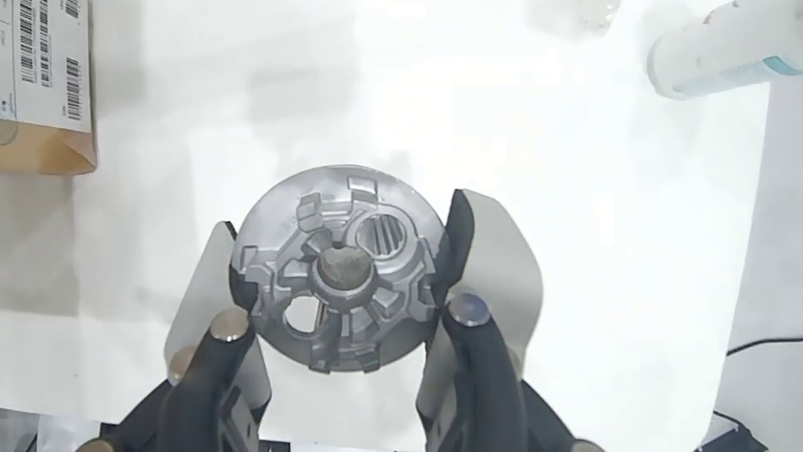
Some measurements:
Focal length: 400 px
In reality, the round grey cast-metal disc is 5.0cm wide.
